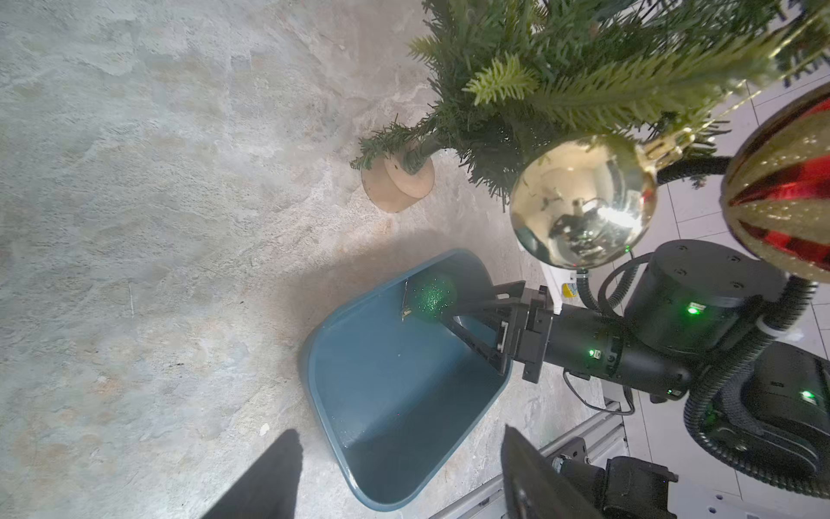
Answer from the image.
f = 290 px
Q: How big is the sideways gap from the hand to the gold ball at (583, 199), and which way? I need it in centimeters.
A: Roughly 7.3 cm right.
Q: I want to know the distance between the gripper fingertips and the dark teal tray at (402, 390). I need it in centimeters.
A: Something like 24.2 cm.
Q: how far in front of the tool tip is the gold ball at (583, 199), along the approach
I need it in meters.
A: Approx. 0.054 m.
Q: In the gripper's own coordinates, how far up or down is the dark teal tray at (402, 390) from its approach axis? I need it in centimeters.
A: You'd move 17.0 cm down.
